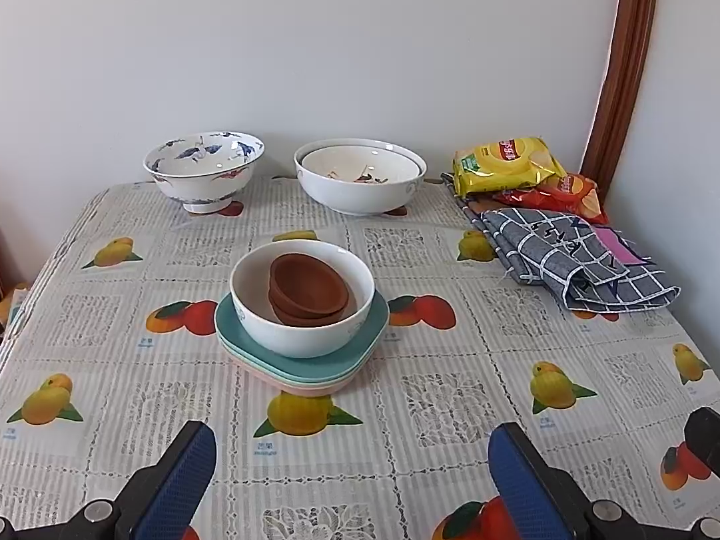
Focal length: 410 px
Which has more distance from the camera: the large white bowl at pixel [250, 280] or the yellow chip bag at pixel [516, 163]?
yellow chip bag
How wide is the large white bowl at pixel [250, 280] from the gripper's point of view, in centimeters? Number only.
11.7
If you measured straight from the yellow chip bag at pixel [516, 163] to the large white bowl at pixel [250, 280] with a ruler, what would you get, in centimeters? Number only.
47.5
